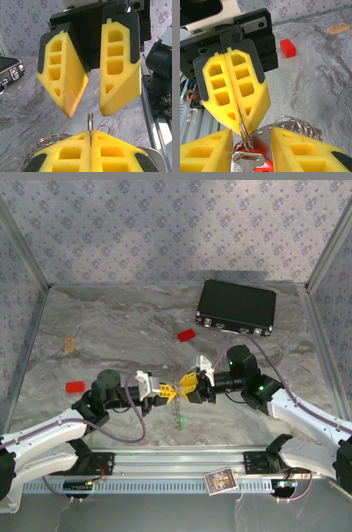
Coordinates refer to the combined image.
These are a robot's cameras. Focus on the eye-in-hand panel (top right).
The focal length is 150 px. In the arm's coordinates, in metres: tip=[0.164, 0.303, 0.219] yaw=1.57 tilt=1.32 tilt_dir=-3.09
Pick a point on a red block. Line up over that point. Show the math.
Red block: pixel (287, 47)
Going straight down, the gripper lands at: (258, 152)
Offset right in the picture ≈ 0.082 m
Offset up in the picture ≈ 0.358 m
Picture right, in the arm's axes = (cos(yaw), sin(yaw)) = (cos(1.57), sin(1.57)) = (0.001, 1.000)
Picture up, in the arm's axes = (-sin(yaw), cos(yaw)) = (-1.000, 0.001)
Move = offset right × picture right + offset up × picture up = 0.082 × (0.001, 1.000) + 0.358 × (-1.000, 0.001) = (-0.358, 0.082) m
Goal = tip + move = (0.164, 0.303) + (-0.358, 0.082) = (-0.194, 0.385) m
Length of the move = √((-0.358)² + 0.082²) = 0.367 m
Lined up before moving (within 0.02 m)? 0.367 ≥ 0.02, so no
